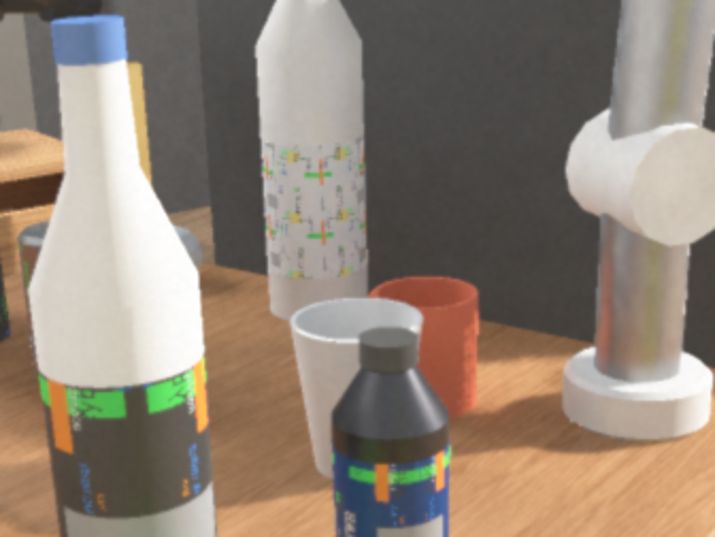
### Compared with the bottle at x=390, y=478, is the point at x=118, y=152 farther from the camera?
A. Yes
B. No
B.

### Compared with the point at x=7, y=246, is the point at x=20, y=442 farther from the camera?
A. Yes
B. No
B.

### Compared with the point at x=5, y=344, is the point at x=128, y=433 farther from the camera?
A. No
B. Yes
A.

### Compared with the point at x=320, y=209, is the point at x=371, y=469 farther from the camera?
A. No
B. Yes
A.

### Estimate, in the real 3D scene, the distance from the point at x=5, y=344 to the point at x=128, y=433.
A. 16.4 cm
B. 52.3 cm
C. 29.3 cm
B.

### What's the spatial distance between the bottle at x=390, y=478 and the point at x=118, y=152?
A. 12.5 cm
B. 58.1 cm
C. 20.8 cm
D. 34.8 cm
C.

